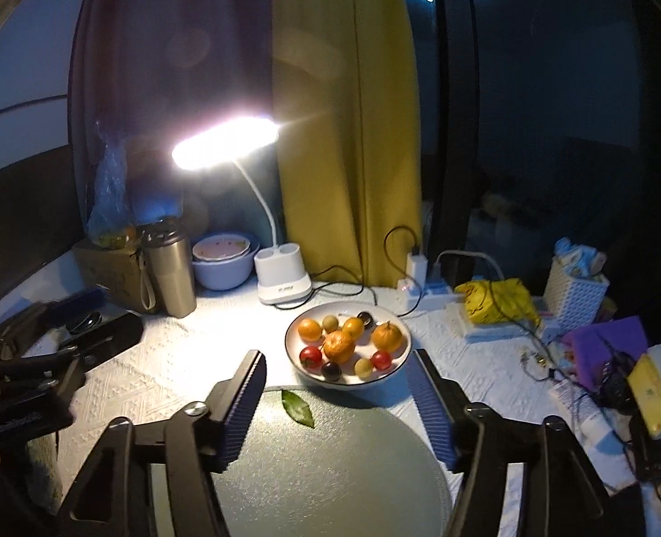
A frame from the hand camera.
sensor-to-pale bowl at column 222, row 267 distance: 49.0 cm
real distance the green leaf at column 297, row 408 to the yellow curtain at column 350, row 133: 41.0 cm
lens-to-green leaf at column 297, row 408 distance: 30.2 cm
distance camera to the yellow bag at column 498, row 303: 38.0 cm
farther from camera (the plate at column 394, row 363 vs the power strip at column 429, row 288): the power strip
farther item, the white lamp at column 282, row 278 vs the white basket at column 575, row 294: the white lamp
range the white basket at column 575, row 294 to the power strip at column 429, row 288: 27.6 cm
